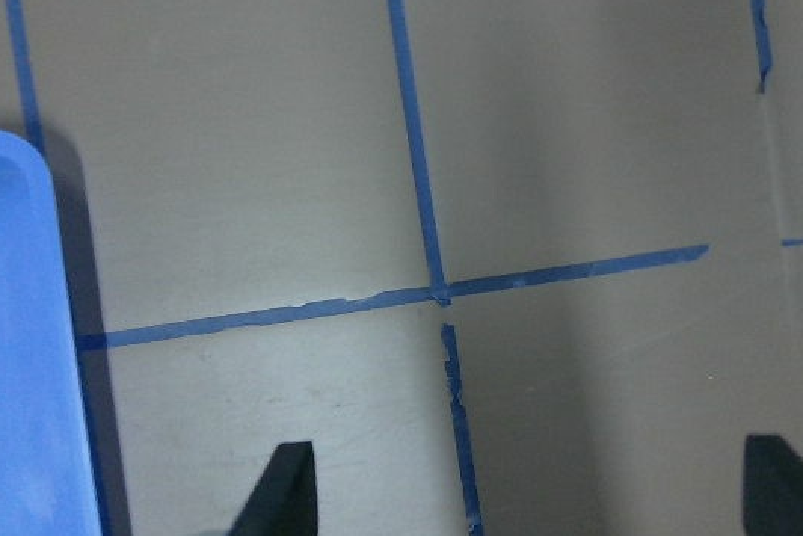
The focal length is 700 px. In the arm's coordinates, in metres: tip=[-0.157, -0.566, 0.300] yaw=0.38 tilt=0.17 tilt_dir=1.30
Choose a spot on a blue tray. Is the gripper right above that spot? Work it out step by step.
Blue tray: at (39, 515)
Where the gripper would land: (445, 298)
Gap right in the image ≈ -0.264 m
Gap up in the image ≈ -0.133 m
Image right, in the arm's axes = (cos(yaw), sin(yaw)) = (cos(0.38), sin(0.38)) = (0.929, 0.371)
Image up, in the arm's axes = (-sin(yaw), cos(yaw)) = (-0.371, 0.929)
Move = gap right * image right + gap up * image up = -0.264 * (0.929, 0.371) + (-0.133) * (-0.371, 0.929) = (-0.196, -0.222) m
Target = tip + move = (-0.157, -0.566) + (-0.196, -0.222) = (-0.353, -0.788) m
Distance to move = sqrt((-0.196)^2 + (-0.222)^2) = 0.296 m
Lined up (within 0.02 m)? 0.296 >= 0.02, so no
